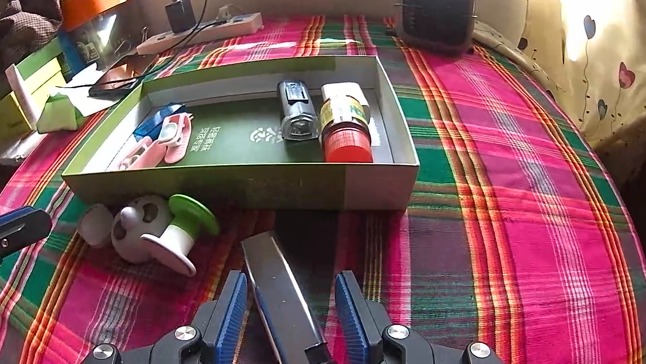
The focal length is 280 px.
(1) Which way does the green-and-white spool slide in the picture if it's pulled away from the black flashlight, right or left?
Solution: left
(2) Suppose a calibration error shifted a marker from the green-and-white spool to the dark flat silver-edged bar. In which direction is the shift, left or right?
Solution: right
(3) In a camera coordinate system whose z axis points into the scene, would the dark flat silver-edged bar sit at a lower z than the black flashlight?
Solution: yes
